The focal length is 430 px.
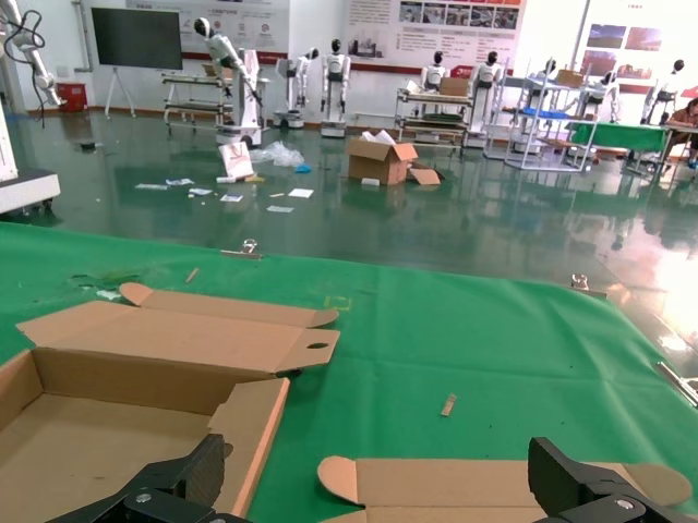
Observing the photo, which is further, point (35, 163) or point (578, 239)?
point (35, 163)

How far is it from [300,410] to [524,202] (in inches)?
155.33

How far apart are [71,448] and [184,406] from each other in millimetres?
95

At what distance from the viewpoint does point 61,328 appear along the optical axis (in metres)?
0.448

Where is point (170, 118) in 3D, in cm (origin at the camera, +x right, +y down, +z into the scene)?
(-252.0, -204.3, 592.5)

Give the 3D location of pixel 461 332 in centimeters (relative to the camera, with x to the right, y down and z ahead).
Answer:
(14.7, 9.1, 57.0)

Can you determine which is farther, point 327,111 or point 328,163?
point 327,111

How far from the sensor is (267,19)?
211.59 inches

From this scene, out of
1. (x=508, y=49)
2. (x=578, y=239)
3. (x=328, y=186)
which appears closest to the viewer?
(x=578, y=239)

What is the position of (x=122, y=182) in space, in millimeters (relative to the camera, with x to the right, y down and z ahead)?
(-1940, -696, 3601)

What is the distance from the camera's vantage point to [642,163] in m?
5.255

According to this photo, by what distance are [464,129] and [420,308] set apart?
200.38 inches

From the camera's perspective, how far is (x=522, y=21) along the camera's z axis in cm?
506.3

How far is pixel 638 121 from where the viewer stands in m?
5.109

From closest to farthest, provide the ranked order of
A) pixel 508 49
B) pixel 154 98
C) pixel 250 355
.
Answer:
pixel 250 355 → pixel 508 49 → pixel 154 98

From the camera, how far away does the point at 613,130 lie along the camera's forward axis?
4.522 m

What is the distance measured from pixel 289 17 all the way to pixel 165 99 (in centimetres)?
199.1

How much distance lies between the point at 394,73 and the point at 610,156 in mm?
3146

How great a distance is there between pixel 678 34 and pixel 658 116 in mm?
888

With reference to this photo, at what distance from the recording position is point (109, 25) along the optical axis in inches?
214.28

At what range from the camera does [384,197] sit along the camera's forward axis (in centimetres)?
378.2

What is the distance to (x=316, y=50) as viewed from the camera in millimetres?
5465
